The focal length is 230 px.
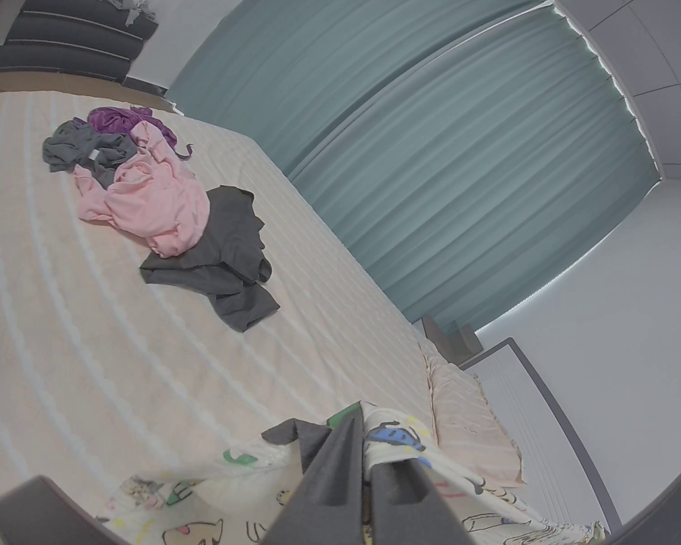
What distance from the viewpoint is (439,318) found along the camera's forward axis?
1683 mm

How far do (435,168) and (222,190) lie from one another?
1.28 metres

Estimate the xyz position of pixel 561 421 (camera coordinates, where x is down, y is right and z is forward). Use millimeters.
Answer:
(604, 901, 591)

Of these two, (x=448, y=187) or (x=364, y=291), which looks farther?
(x=448, y=187)

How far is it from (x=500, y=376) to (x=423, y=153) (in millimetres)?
1413

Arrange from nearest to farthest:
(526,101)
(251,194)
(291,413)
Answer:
(291,413) → (251,194) → (526,101)

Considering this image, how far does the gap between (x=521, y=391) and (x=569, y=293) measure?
78.4 cm

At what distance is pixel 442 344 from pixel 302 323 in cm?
130.0

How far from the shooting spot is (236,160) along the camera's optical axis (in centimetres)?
91.2

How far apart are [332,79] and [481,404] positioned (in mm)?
2112

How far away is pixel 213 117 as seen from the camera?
1.61 meters

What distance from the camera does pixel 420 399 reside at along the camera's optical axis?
0.78m

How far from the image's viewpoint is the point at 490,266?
4.724 feet

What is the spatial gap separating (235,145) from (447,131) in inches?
47.94

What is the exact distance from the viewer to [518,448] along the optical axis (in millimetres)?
637

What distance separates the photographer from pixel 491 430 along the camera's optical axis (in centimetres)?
71.4

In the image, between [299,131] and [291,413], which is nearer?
[291,413]

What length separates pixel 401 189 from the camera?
4.718 feet

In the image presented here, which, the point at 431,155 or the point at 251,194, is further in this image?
the point at 431,155

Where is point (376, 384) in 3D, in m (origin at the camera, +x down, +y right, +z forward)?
(0.332, 0.102, 0.643)

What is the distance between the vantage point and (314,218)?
4.004 ft

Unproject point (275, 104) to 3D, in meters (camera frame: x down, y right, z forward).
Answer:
(-1.199, -0.484, 1.473)

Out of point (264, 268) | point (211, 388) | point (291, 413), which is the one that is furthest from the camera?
point (264, 268)
